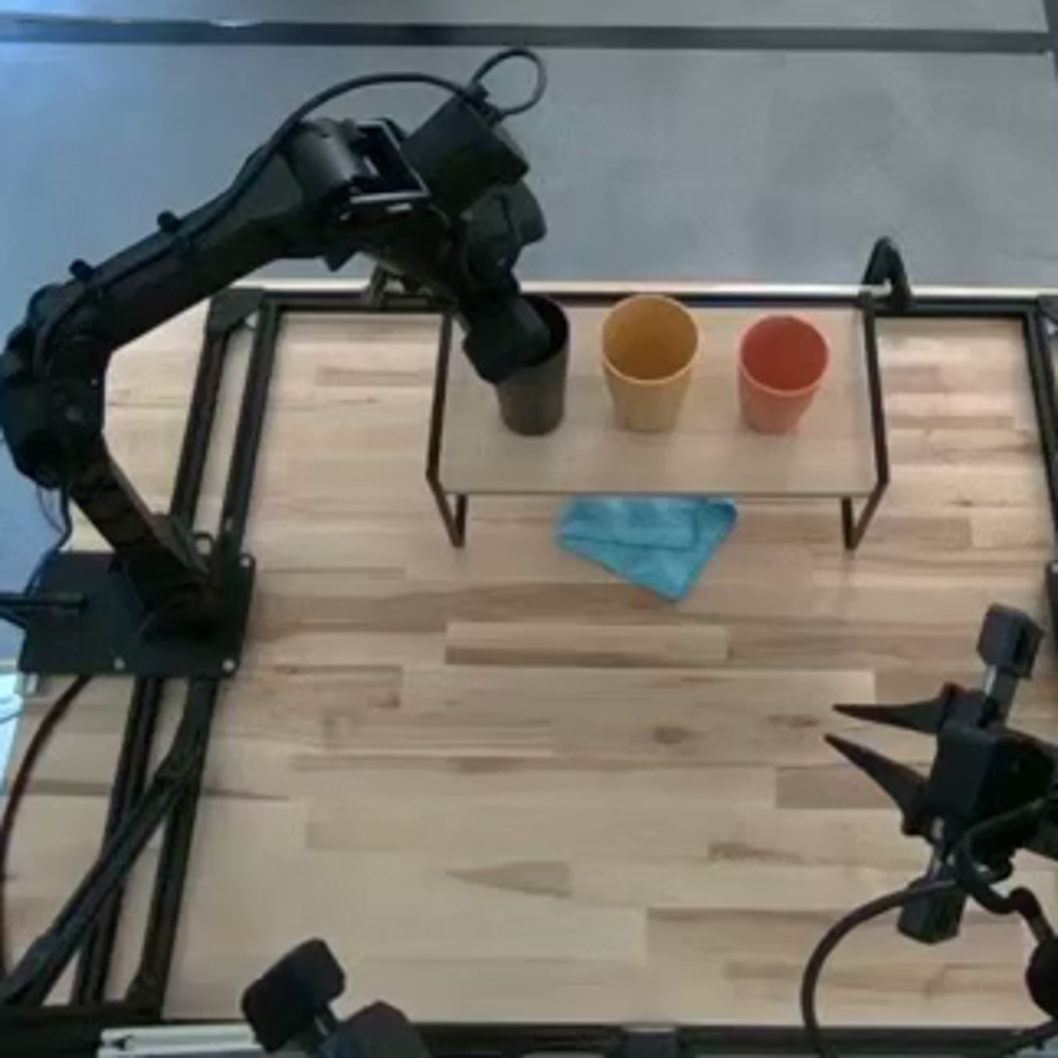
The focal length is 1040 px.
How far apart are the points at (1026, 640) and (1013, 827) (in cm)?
9.9
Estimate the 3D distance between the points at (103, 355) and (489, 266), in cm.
27.9
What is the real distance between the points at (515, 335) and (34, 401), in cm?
32.9
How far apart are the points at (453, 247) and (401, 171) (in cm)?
8.6
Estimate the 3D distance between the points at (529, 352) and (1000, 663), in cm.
42.0
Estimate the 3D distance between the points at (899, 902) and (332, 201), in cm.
52.7
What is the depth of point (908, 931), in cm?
53.3
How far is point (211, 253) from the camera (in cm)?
65.8
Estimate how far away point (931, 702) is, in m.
0.56
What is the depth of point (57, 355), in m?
0.65
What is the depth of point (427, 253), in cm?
75.6
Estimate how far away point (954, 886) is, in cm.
53.6
